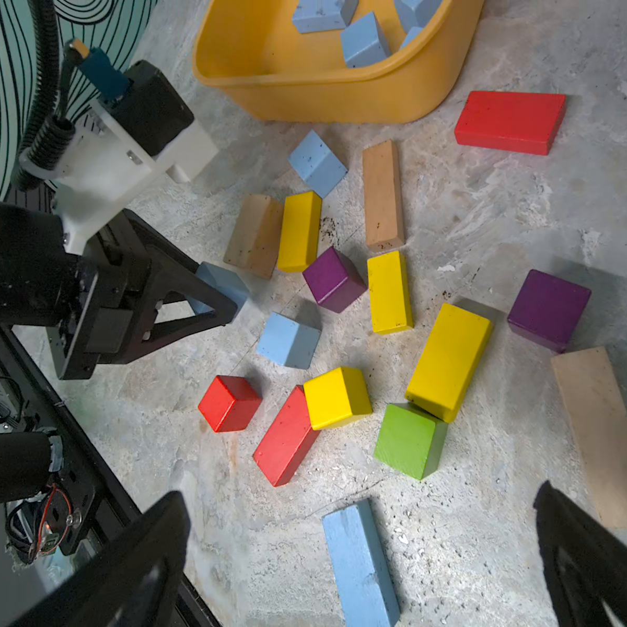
With 12 o'clock as straight ahead, which is closer to the direction of the red wooden block at x=507, y=120 for a viewer at the camera looking where it looks: 9 o'clock or 3 o'clock?
1: 3 o'clock
2: 9 o'clock
Answer: 1
If the red wooden block at x=507, y=120 were pushed a little toward the left edge of the frame, would it get farther from the centre?
1: yes
2: no
Answer: 2
If a printer prints this photo starting from its bottom edge, which of the long blue brick at x=367, y=595 or the blue cube at x=315, y=162 gets printed first?
1: the long blue brick
2: the blue cube
Answer: 1
